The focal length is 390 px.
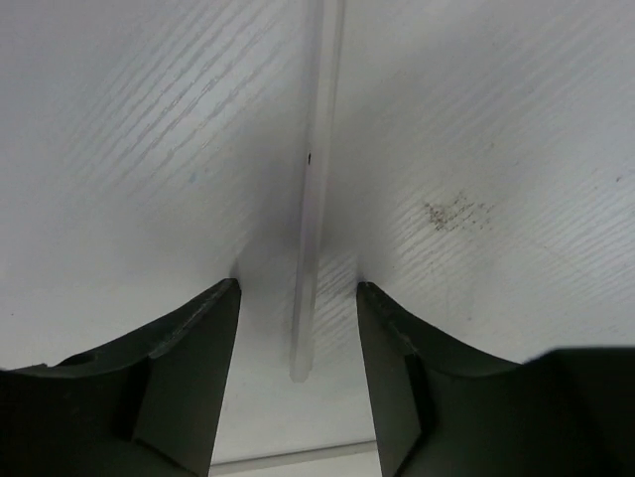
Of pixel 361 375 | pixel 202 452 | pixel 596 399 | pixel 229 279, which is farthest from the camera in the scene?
pixel 361 375

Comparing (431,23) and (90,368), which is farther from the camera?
(431,23)

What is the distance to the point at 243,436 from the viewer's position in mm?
192

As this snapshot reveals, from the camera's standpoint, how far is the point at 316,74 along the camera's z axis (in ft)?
0.38

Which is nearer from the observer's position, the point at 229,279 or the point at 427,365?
the point at 427,365

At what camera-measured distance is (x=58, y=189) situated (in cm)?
13.3

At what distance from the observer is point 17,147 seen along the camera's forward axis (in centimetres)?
12.6

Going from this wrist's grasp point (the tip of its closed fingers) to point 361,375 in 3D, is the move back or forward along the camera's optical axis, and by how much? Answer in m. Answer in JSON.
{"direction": "forward", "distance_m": 0.022}

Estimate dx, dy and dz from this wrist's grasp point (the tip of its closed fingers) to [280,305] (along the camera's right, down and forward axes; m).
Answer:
(-0.008, 0.007, 0.005)

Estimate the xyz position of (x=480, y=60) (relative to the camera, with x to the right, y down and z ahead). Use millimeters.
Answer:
(49, -54, 112)

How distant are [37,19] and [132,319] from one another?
10.7 centimetres

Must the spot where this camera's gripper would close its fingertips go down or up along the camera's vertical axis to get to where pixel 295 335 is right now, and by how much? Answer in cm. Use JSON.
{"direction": "down", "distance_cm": 2.1}

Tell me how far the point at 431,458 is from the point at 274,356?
0.10m

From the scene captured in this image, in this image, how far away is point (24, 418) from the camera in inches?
1.81

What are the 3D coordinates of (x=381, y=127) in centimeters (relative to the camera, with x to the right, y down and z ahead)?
(2.1, -3.7, 12.2)

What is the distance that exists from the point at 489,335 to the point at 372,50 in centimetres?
11.9

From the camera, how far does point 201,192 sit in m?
0.13

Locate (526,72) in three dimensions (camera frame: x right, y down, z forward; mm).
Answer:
(63, -51, 113)

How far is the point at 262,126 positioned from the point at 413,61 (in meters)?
0.05

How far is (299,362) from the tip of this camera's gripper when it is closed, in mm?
39

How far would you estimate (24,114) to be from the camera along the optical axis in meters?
0.12

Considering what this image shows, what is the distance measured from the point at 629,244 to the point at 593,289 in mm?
21

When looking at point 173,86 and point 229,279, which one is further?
point 229,279

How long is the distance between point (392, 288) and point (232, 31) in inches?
4.03

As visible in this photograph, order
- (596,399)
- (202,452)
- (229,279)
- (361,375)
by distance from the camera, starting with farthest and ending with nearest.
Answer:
(361,375), (229,279), (202,452), (596,399)

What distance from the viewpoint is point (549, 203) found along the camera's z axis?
0.434ft

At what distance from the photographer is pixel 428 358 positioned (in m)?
0.07
